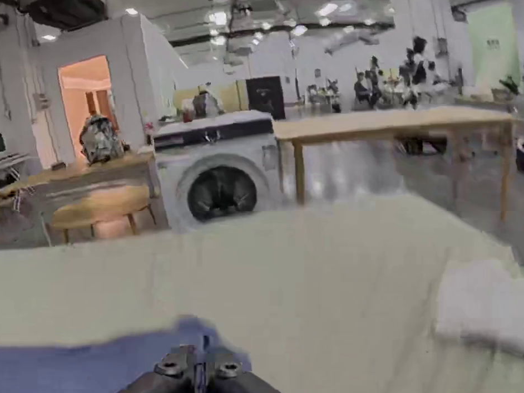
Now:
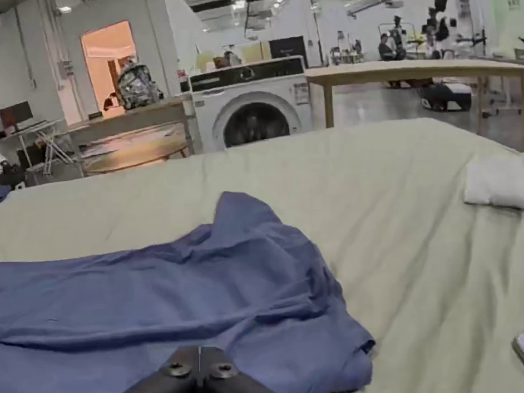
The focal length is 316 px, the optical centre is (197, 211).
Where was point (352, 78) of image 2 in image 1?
[324, 138]
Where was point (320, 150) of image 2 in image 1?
[285, 239]
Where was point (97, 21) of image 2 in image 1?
[74, 54]
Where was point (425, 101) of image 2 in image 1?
[399, 143]
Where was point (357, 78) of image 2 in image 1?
[329, 138]
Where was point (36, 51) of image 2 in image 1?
[13, 81]
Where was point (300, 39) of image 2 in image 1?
[276, 79]
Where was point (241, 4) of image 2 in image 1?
[221, 40]
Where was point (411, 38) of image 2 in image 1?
[387, 78]
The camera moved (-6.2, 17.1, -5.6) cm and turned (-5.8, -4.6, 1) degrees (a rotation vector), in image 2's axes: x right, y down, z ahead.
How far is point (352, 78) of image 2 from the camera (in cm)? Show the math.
Same point in image 1: (324, 138)
Lens distortion: too large to triangulate
Depth ≈ 139.9 cm
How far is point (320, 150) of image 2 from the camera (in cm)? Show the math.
Same point in image 1: (285, 239)
Lens distortion: too large to triangulate
Depth ≈ 83.6 cm
